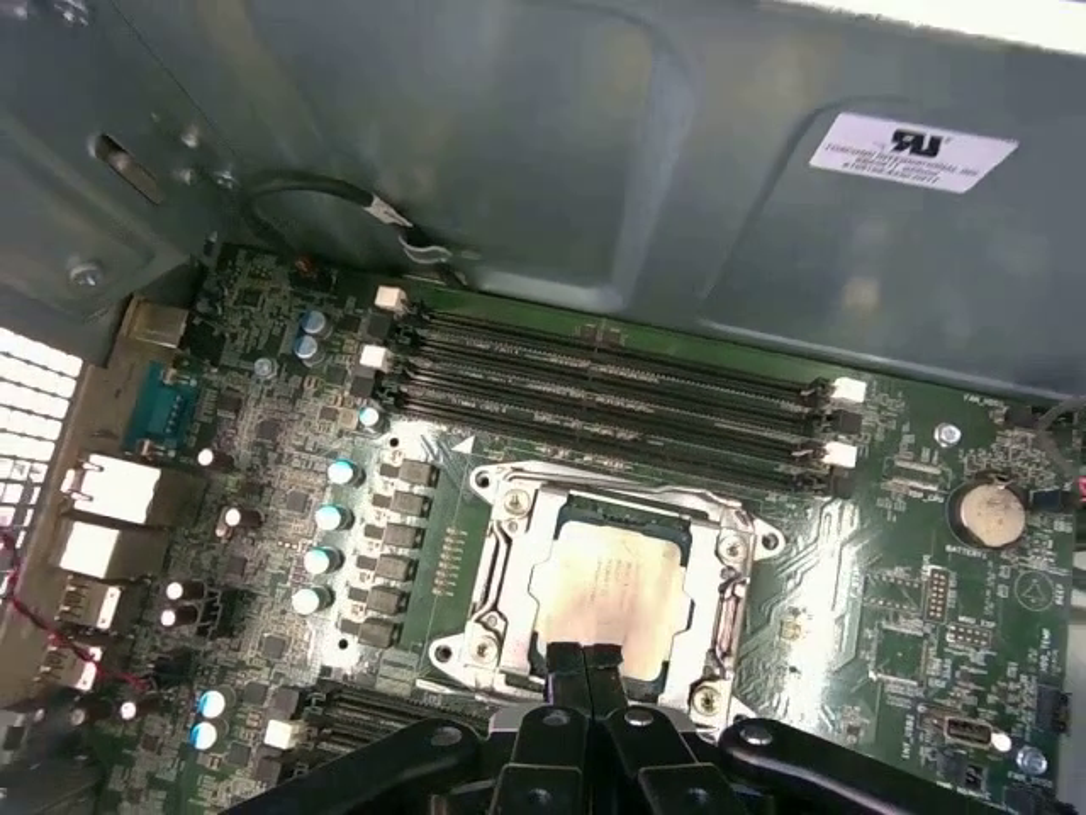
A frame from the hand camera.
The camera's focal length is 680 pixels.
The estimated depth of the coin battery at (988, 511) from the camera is 0.21 m.
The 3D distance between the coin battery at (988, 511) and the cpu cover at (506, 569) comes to 0.15 m.
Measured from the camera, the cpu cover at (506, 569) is 0.21 m away.
